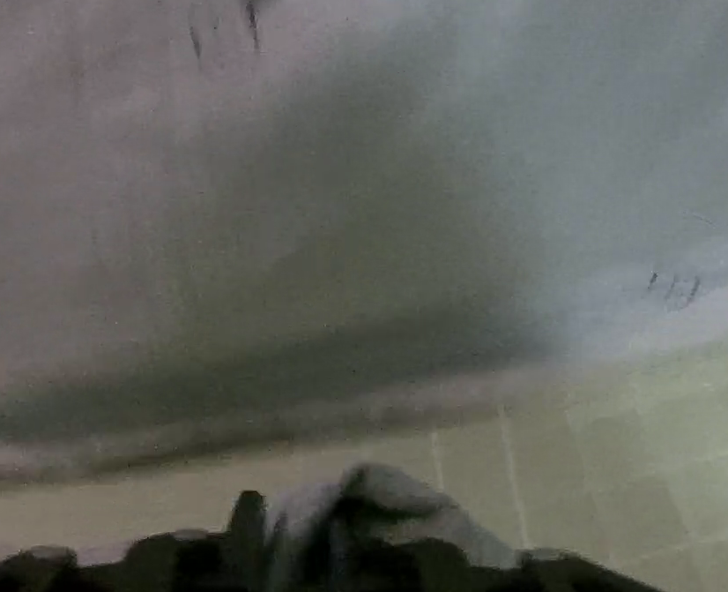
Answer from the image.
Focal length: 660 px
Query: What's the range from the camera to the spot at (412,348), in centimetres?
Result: 35.6 cm
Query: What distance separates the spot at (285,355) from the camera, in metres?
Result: 0.348 m
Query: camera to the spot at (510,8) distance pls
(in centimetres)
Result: 23.4 cm
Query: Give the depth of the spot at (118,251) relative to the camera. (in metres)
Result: 0.294 m
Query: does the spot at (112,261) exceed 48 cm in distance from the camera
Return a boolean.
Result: False
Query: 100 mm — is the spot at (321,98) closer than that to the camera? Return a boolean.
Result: False
